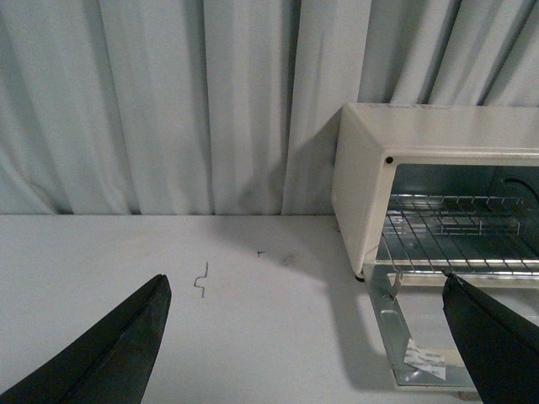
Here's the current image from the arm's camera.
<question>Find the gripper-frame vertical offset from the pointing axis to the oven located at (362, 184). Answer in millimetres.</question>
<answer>Move 113 millimetres down.</answer>
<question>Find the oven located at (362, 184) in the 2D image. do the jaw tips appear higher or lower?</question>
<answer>In the 2D image, the jaw tips appear lower than the oven located at (362, 184).</answer>
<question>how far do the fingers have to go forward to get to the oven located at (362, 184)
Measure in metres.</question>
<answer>0.293 metres in the pointing direction.</answer>
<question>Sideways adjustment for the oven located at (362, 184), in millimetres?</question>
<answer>My estimate is 106 millimetres right.</answer>
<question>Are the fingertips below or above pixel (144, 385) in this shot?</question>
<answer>The fingertips appear above pixel (144, 385) in the shot.</answer>
